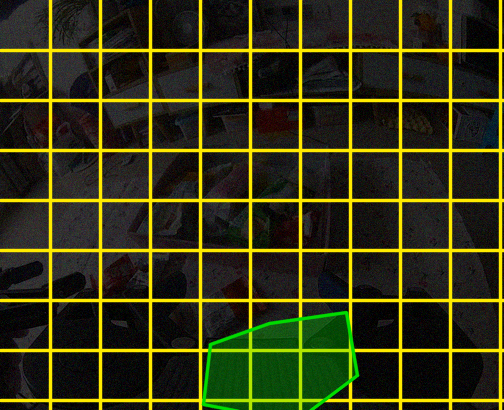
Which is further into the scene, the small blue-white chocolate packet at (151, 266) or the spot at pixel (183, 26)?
the spot at pixel (183, 26)
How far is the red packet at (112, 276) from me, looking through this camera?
around 26 cm
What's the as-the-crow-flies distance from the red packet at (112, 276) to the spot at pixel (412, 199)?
around 42 cm
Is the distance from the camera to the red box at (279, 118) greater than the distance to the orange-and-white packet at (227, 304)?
yes
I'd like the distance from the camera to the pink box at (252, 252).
around 23 cm
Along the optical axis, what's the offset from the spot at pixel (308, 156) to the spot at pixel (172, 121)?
around 80 cm
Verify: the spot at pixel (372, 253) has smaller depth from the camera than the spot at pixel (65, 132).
yes
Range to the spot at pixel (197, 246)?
around 25 cm
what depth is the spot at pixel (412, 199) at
around 27 cm
